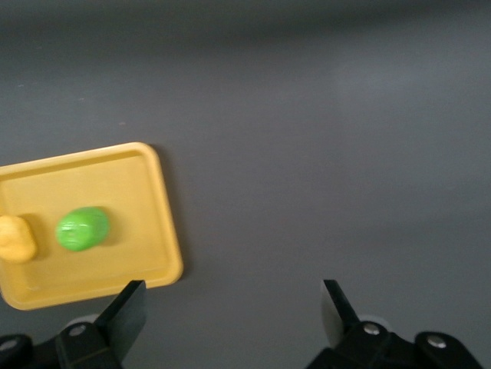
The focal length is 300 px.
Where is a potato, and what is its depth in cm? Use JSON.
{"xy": [16, 241], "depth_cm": 49.8}
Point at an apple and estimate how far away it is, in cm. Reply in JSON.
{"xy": [82, 229], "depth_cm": 47.6}
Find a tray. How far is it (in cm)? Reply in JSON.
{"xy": [138, 231], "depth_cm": 54.3}
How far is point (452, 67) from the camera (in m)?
0.524
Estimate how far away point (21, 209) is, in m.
0.529
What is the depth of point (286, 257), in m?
0.563
